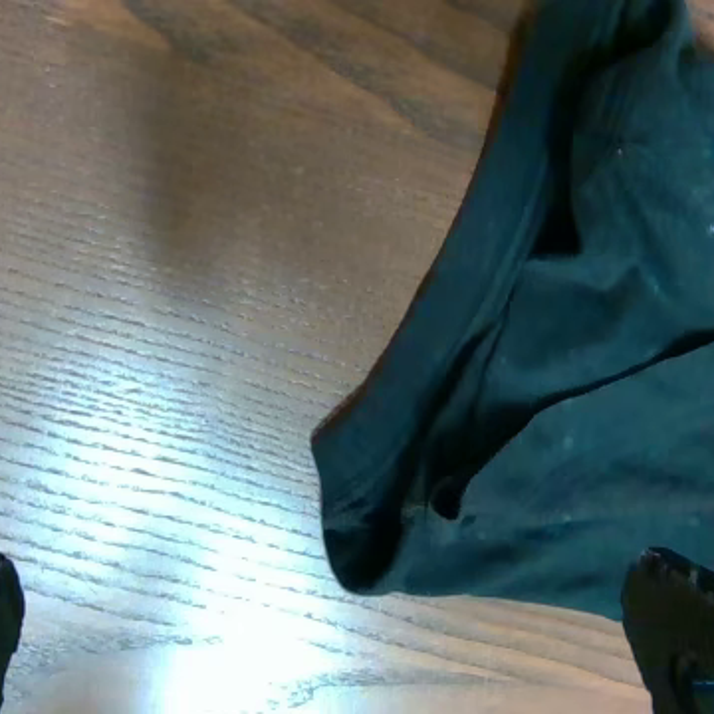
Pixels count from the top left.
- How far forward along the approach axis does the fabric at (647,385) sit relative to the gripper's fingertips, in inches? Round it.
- 5 in
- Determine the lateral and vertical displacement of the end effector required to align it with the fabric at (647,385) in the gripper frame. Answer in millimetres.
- 114 mm right, then 36 mm down
